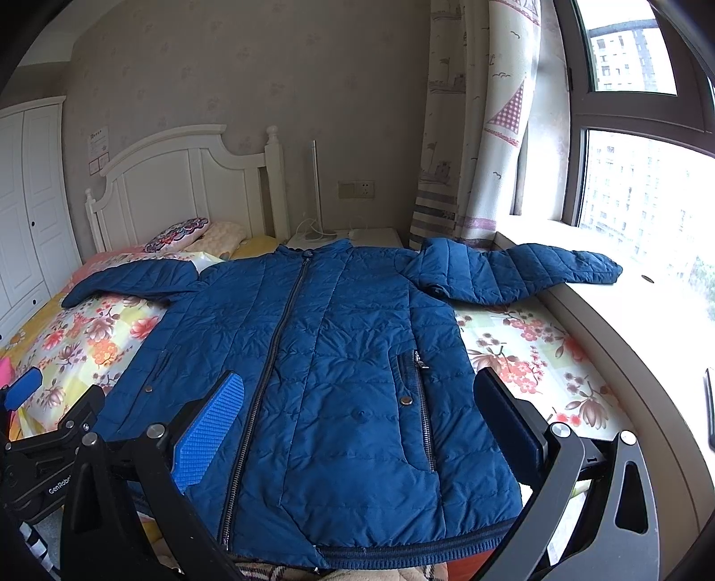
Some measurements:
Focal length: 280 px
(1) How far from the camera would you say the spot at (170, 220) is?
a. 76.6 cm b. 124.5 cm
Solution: b. 124.5 cm
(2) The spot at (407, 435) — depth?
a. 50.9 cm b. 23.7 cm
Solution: b. 23.7 cm
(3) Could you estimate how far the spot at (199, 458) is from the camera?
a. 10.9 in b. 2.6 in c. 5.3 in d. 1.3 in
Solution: b. 2.6 in
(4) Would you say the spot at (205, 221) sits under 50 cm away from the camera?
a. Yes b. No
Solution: b. No
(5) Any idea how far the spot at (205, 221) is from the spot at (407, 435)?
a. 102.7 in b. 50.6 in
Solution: b. 50.6 in
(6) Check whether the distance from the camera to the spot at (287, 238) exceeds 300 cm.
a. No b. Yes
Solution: a. No
